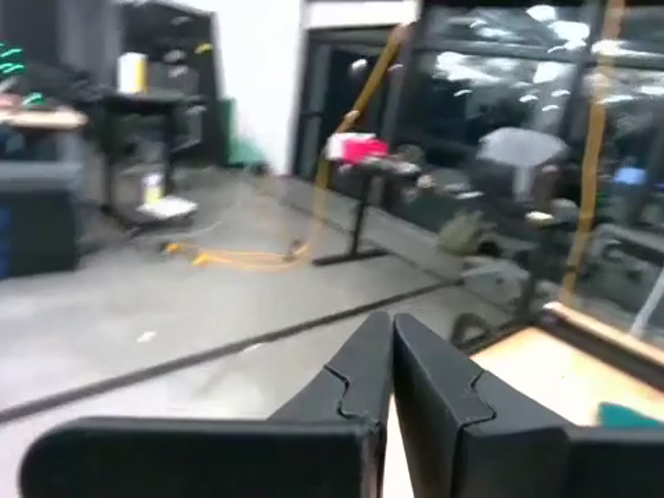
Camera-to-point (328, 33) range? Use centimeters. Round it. 378
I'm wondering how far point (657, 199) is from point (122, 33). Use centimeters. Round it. 353
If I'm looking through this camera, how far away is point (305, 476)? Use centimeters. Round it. 4
